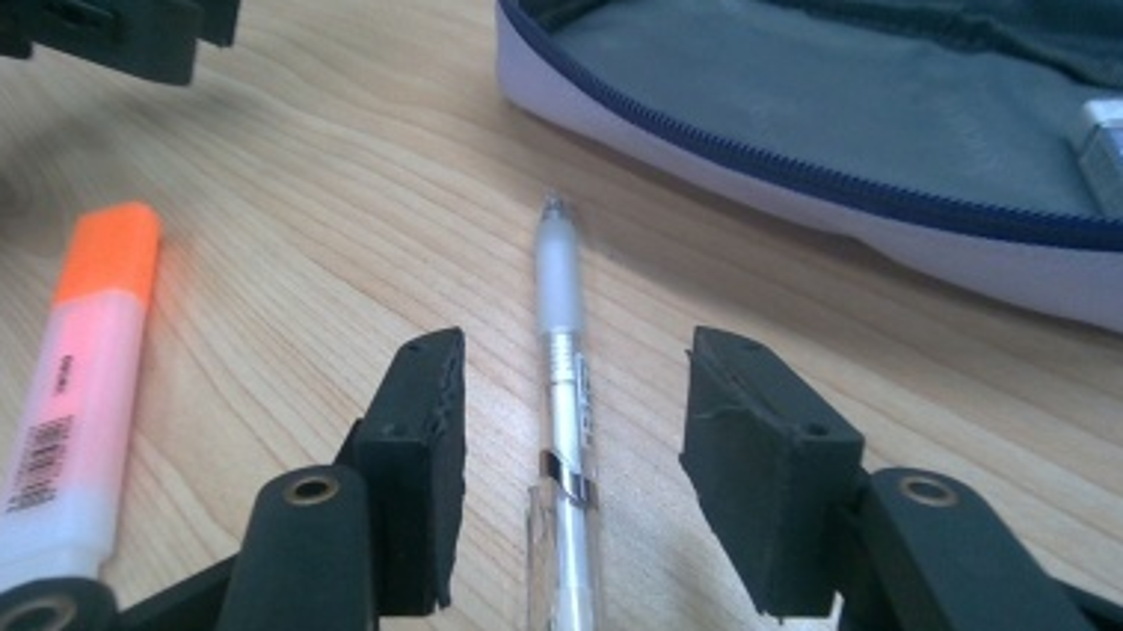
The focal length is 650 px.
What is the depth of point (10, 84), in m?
0.315
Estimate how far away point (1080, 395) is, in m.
0.132
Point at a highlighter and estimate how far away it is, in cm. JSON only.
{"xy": [51, 534], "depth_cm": 13.5}
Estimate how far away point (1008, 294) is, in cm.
13.4
